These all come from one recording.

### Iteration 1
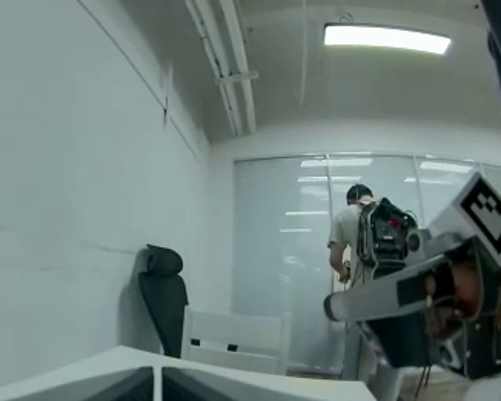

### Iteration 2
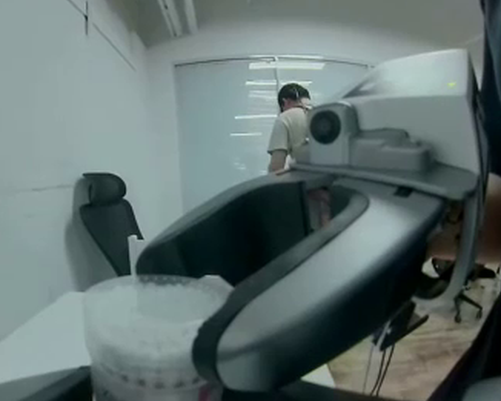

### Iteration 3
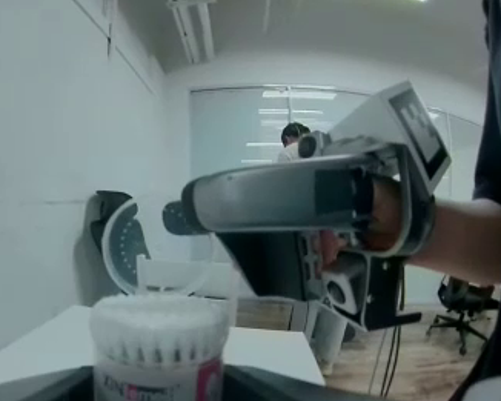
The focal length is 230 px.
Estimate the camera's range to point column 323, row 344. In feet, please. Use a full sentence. The distance between the camera and point column 323, row 344 comes out to 4.5 feet.
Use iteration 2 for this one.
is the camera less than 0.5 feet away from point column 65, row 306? no
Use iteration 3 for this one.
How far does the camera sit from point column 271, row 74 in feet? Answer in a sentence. The range from the camera to point column 271, row 74 is 8.8 feet.
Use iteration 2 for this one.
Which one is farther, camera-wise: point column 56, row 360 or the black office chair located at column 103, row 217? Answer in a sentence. Seen from the camera, of point column 56, row 360 and the black office chair located at column 103, row 217 the further one is the black office chair located at column 103, row 217.
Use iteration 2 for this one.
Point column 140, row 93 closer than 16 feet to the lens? yes
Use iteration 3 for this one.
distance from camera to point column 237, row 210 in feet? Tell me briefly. The depth of point column 237, row 210 is 0.4 feet.
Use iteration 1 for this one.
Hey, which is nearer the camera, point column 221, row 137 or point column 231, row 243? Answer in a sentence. Of point column 231, row 243 and point column 221, row 137, the one nearer the lens is point column 231, row 243.
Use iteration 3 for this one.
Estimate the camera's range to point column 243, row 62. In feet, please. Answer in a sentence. Point column 243, row 62 appears at a camera distance of 8.7 feet.
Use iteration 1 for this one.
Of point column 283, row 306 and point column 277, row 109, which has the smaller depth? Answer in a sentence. For point column 283, row 306 versus point column 277, row 109, closer to the camera is point column 283, row 306.
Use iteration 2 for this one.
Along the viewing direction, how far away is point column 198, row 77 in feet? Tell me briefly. Point column 198, row 77 sits 8.0 feet from the camera.
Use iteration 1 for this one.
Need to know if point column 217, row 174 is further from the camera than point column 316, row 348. yes
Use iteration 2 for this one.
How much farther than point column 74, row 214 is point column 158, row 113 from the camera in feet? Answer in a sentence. The depth of point column 158, row 113 minus the depth of point column 74, row 214 comes out to 4.9 feet.
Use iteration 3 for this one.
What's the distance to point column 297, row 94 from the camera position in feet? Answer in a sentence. The z-distance from the camera to point column 297, row 94 is 8.9 feet.
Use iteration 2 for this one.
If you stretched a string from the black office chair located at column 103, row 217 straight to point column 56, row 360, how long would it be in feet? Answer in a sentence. The 3D distance between the black office chair located at column 103, row 217 and point column 56, row 360 comes to 2.8 feet.
